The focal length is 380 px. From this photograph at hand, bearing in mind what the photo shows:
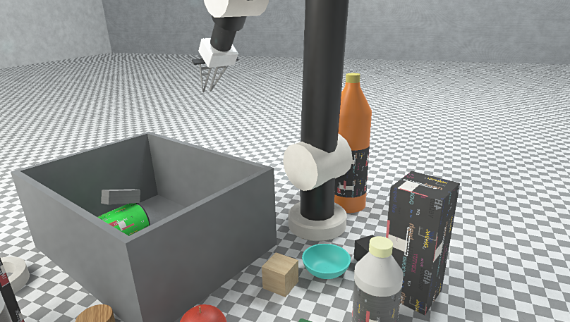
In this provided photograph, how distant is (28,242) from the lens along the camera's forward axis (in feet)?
2.60

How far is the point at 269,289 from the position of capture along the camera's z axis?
2.084ft

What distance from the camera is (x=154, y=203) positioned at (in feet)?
3.05

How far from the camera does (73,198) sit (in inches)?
31.68

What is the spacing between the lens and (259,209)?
690mm

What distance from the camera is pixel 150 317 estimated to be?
1.772ft

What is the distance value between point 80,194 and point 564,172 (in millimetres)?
1243

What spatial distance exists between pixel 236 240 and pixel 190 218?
0.12 m

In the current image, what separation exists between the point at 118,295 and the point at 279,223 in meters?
0.37

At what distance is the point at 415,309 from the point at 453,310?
0.06 m

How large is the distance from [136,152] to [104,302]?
0.39 m

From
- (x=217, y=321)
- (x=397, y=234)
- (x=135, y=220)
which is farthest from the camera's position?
(x=135, y=220)

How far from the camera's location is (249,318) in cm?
58.2

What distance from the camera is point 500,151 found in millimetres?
1208

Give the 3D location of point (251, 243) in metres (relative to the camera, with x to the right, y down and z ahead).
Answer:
(-0.062, 0.153, 0.694)

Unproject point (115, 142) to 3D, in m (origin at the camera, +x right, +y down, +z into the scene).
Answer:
(-0.386, -0.042, 0.855)

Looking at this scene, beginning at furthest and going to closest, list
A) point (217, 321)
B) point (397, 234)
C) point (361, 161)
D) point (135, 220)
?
1. point (361, 161)
2. point (135, 220)
3. point (397, 234)
4. point (217, 321)

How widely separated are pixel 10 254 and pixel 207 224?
0.46 m

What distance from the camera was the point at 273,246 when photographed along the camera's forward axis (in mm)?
754

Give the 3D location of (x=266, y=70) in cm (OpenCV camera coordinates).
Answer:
(-14.4, -69.4, 289.5)

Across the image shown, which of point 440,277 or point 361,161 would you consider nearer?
point 440,277
